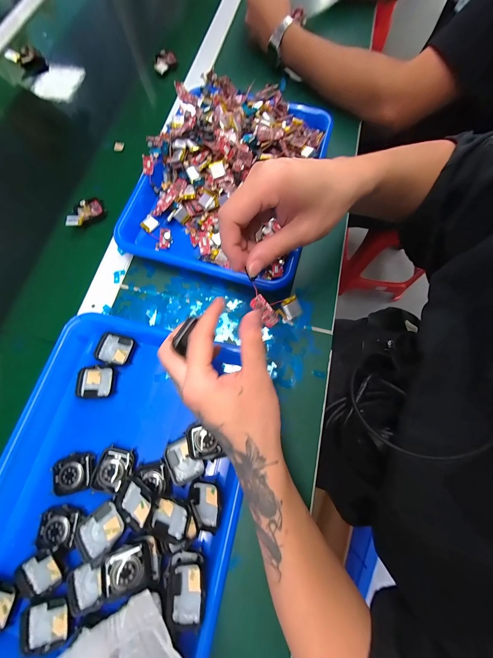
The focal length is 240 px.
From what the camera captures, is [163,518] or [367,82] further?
[367,82]

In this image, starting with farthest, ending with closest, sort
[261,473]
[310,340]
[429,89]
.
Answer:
1. [429,89]
2. [310,340]
3. [261,473]

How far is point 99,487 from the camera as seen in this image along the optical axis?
0.824 feet

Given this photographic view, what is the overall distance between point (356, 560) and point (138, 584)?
690 mm

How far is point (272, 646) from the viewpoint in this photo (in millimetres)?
234

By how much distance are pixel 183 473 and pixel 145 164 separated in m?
0.412

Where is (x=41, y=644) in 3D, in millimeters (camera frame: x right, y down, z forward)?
(-188, 290, 220)

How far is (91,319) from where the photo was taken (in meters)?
0.295

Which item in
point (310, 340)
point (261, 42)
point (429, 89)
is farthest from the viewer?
point (261, 42)

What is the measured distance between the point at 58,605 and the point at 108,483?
0.364 feet

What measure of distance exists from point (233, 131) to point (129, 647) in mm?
539

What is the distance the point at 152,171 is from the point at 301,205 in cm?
27.5

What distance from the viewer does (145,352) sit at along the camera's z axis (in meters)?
0.307

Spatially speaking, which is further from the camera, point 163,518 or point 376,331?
point 376,331

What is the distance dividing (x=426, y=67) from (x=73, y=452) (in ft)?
2.282

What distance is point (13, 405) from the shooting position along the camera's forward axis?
30.7 cm

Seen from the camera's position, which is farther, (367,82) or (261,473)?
(367,82)

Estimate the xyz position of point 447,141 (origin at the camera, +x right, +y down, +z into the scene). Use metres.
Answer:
(0.234, -0.218, 0.278)

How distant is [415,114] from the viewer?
1.303ft

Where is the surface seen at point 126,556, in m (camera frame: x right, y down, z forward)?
(-0.115, 0.217, 0.229)

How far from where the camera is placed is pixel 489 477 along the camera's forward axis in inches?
8.66

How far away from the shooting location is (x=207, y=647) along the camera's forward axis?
20.4 centimetres

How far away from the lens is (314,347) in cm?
31.6
